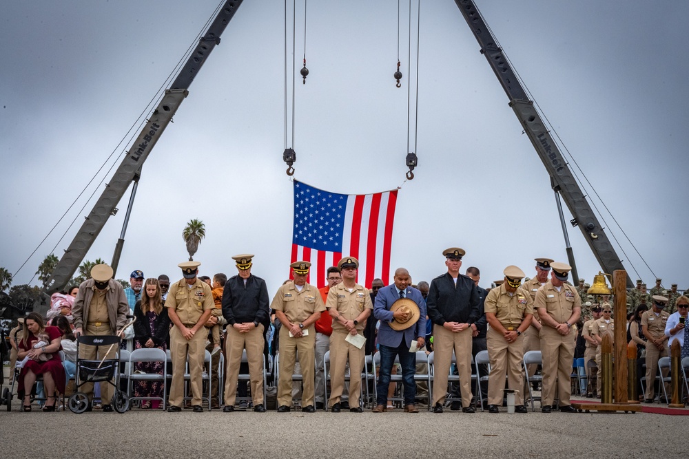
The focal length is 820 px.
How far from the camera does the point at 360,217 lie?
17375 millimetres

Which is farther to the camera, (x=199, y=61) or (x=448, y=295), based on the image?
(x=199, y=61)

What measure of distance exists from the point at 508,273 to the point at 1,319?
32.6ft

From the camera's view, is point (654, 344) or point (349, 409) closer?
point (349, 409)

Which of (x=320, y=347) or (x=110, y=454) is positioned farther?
(x=320, y=347)

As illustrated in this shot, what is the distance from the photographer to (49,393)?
1081 centimetres

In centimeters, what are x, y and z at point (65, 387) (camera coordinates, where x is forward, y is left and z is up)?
(1129, 384, -218)

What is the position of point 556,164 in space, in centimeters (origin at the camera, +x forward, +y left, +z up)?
(2181, -563, 172)

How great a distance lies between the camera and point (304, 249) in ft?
56.4

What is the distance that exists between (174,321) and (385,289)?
114 inches

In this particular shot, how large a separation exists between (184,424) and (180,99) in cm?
1466

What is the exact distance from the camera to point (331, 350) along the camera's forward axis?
37.0ft

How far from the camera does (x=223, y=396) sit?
11883 millimetres

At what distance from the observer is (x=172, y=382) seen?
10969 millimetres

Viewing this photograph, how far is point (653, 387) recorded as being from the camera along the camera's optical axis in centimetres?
1453

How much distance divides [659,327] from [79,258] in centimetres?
1351

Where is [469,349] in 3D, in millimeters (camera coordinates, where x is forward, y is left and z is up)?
(11281, -1717, -1656)

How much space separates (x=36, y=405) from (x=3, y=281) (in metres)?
39.8

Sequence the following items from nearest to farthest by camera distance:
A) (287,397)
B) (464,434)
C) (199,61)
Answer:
(464,434), (287,397), (199,61)

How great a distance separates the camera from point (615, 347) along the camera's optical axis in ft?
35.5

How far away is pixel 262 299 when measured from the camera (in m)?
11.2

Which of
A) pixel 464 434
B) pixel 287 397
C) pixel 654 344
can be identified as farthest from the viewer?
pixel 654 344

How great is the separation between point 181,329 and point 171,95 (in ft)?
39.0
